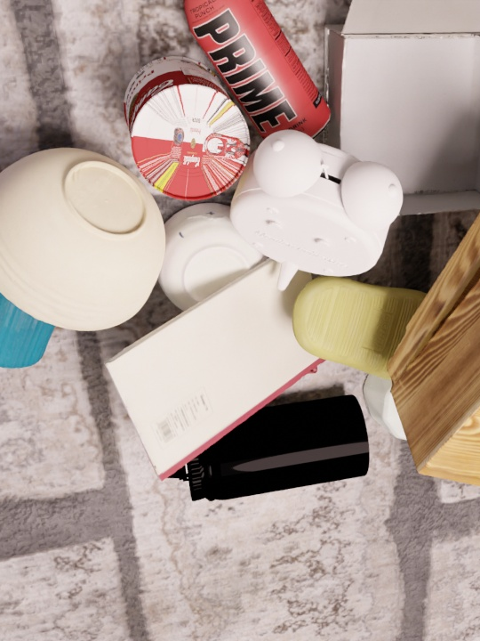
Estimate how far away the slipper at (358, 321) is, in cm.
78.9
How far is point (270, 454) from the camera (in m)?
0.784
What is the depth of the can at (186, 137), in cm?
64.4
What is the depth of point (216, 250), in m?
0.713
